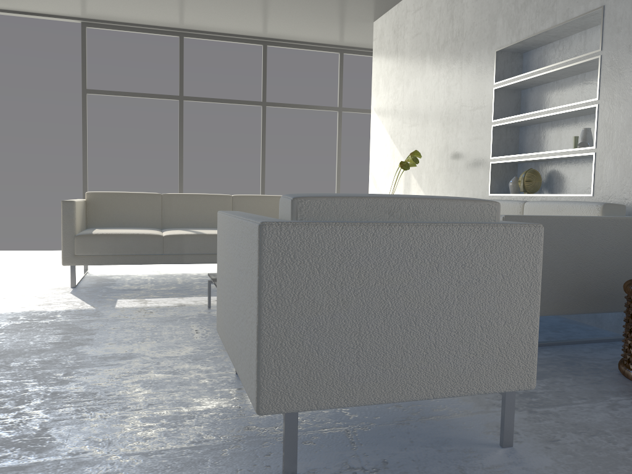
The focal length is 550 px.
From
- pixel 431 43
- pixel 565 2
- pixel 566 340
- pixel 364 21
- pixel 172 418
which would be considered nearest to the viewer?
pixel 172 418

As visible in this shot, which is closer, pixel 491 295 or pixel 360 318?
pixel 360 318

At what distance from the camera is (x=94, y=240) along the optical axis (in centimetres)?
371

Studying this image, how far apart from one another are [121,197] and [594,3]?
3.44 meters

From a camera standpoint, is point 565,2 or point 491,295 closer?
point 491,295

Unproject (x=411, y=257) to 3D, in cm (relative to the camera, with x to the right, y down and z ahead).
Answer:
(23, 5, 130)

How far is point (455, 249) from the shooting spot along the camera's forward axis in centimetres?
134

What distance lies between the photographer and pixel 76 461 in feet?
4.34

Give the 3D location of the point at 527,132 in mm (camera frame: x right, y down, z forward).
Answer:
(1442, -714, 3734)

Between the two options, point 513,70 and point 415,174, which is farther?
point 415,174

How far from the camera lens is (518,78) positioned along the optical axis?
3495 millimetres

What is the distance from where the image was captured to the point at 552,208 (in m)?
2.85

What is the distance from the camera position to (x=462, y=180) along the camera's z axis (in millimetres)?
4119

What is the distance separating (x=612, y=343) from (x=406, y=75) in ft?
10.6

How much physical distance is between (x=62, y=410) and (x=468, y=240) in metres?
1.27

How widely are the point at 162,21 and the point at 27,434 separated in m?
5.34

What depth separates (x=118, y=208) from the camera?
169 inches

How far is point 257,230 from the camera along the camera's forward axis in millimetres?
1210

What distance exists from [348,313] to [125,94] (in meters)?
5.56

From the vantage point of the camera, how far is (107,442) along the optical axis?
4.67ft

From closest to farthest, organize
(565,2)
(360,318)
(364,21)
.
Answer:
(360,318) < (565,2) < (364,21)

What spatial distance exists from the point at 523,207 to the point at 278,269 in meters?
2.27

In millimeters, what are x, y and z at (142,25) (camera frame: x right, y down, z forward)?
(-1911, -2325, 6020)
